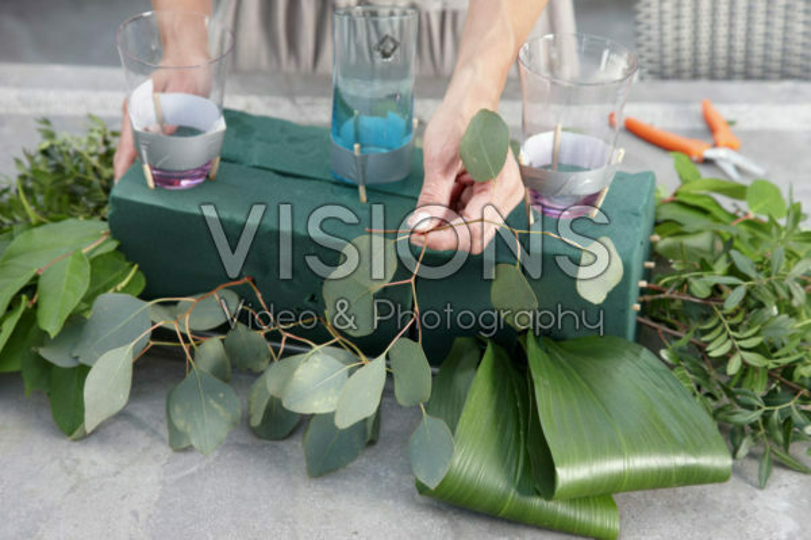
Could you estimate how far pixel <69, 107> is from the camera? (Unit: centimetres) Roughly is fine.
142 cm

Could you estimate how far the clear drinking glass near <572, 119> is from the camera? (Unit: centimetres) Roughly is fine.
98 cm

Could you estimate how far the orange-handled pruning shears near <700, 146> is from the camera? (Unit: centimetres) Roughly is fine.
133 cm

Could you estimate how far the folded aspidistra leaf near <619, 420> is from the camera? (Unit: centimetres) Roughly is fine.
93 cm

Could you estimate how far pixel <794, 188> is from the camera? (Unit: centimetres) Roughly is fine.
129 cm

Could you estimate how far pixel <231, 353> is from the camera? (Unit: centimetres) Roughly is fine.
102 cm

